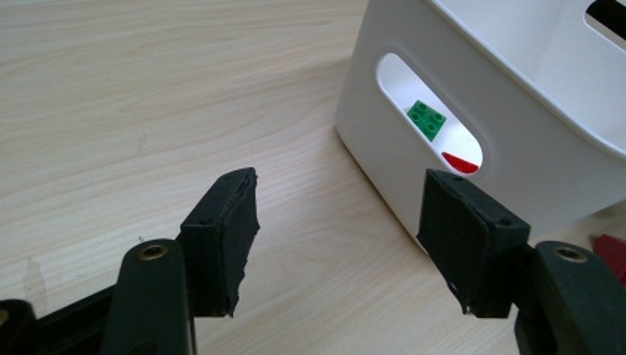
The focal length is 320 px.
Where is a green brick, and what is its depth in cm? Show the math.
Position in the image: (428, 120)
Endpoints: (409, 110), (439, 130)
Apparent size = √((439 − 409)² + (130 − 110)²) = 36 px
Actual size ≈ 3.1 cm
Distance from the camera = focal length × actual size / apparent size = 320 × 3.1 / 36 = 27.6 cm
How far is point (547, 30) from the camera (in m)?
0.321
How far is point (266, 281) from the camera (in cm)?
21.1
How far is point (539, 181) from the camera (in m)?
0.138
